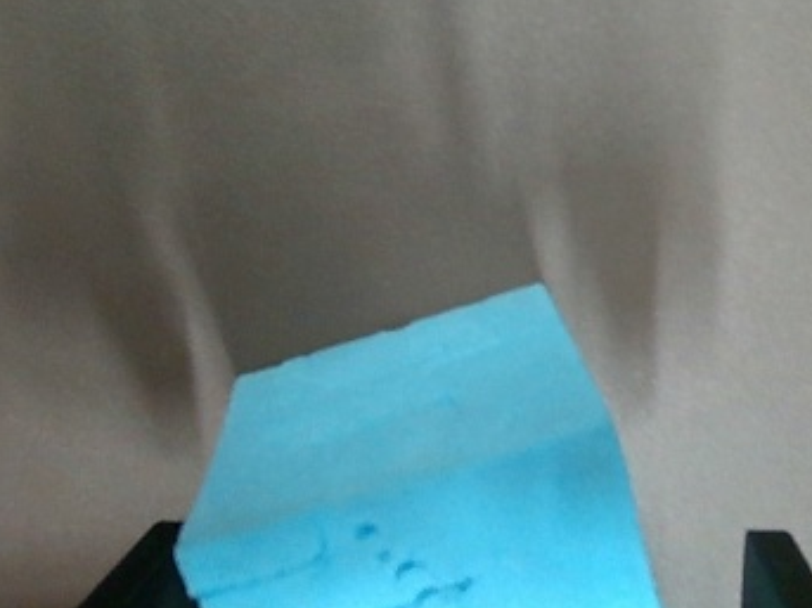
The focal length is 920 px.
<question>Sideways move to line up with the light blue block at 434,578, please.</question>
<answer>About 0.3 cm to the left, I think.</answer>
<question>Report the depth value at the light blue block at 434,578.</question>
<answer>Close to 12.1 cm.</answer>
